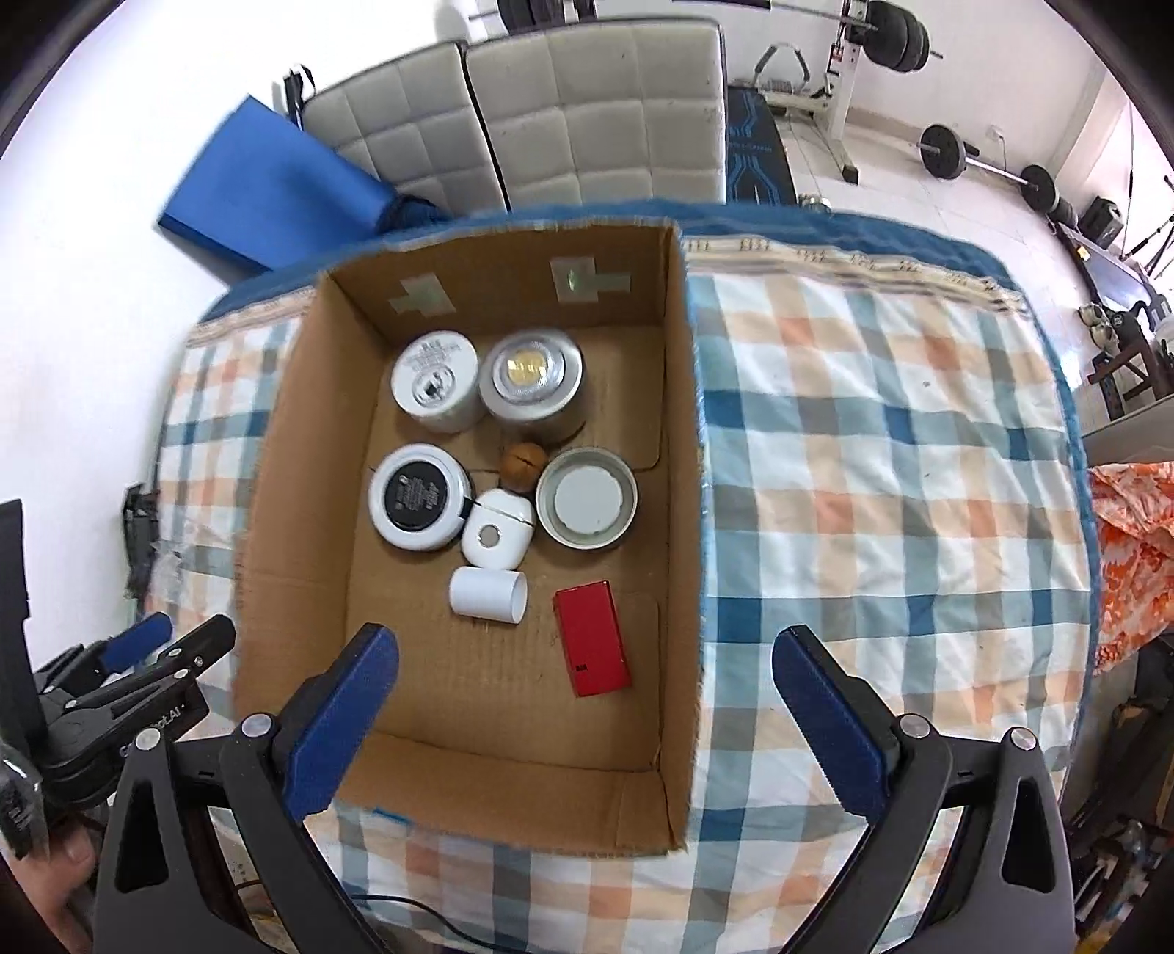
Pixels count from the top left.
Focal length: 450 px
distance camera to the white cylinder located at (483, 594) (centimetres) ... 27.6
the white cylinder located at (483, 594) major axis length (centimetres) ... 5.2
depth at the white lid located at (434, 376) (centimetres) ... 30.8
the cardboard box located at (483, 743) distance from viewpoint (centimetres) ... 27.8
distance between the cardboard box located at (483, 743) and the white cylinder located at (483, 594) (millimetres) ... 112
